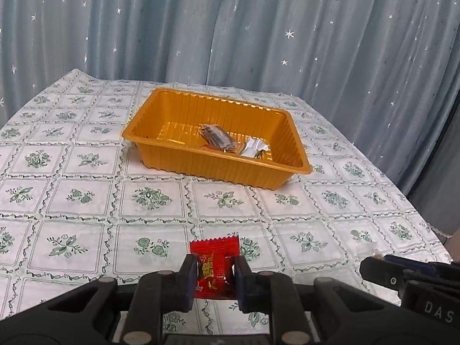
What depth would a depth sensor at the camera report for the red snack packet at (x=214, y=254) in mm? Around 164 millimetres
Please estimate the real-world length of the orange tray, taking its longest visible dimension. Give it in mm. Around 274 millimetres
Tell me how far it is between the orange tray at (x=164, y=128) and the red snack packet at (x=214, y=254). Give it in mm. Around 396 millimetres
